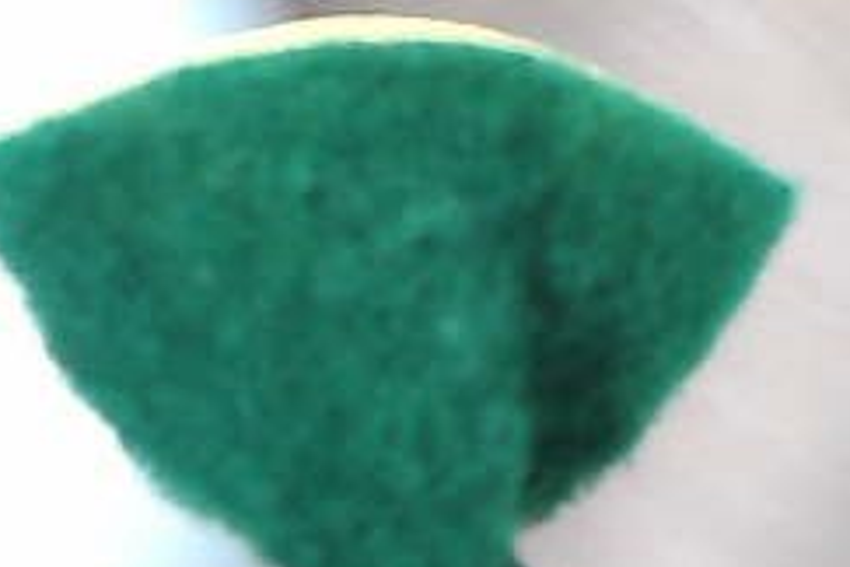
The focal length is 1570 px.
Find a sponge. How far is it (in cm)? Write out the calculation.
Pixel: (379, 278)
Endpoints: (81, 110), (603, 463)
Size in pixels = √((603 − 81)² + (463 − 110)²) = 630 px
Actual size ≈ 5.1 cm
Distance from the camera = focal length × actual size / size in pixels = 1570 × 5.1 / 630 = 12.7 cm
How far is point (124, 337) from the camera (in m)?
0.124
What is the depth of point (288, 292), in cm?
12.2
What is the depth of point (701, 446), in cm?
33.1
